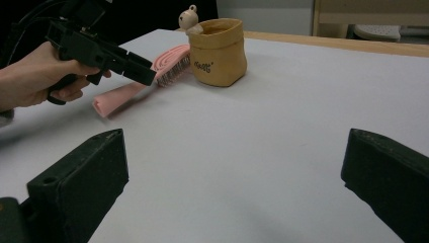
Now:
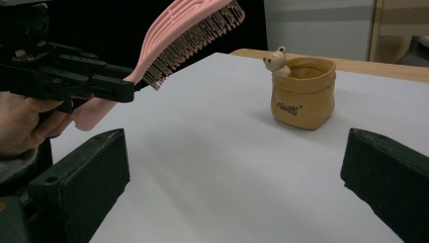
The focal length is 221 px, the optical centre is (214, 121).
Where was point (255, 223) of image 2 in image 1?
[156, 163]
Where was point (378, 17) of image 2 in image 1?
[318, 6]
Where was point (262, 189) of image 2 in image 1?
[170, 136]
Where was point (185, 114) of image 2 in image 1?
[114, 83]
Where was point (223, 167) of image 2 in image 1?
[138, 123]
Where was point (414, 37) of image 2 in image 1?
[349, 28]
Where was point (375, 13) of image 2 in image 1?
[315, 2]
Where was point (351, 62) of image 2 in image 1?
[278, 35]
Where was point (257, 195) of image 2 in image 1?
[164, 142]
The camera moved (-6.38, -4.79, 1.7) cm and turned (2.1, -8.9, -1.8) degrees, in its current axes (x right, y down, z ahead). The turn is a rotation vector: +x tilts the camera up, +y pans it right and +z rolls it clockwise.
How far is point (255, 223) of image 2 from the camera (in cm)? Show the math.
Match in image 1: (156, 163)
Lens distortion: small
Corrected for the turn = (156, 163) rotated by (-2.1, 8.9, 1.8) degrees = (190, 169)
Parallax in x = 190 - 255 = -65 px
Pixels from centre = 190 - 214 = -24 px
Depth = (focal length * move right - pixels from centre * move ahead) / parallax = (221 * (-6.38) - (-24) * 1.7) / (-65) = (-1409.98 - (-40.8)) / (-65) = -1369.18 / (-65) = 21.1 cm
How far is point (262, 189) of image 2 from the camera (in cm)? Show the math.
Match in image 1: (170, 136)
Lens distortion: small
Corrected for the turn = (170, 136) rotated by (-2.1, 8.9, 1.8) degrees = (204, 143)
Parallax in x = 204 - 262 = -58 px
Pixels from centre = 204 - 214 = -10 px
Depth = (focal length * move right - pixels from centre * move ahead) / parallax = (221 * (-6.38) - (-10) * 1.7) / (-58) = (-1409.98 - (-17)) / (-58) = -1392.98 / (-58) = 24.0 cm
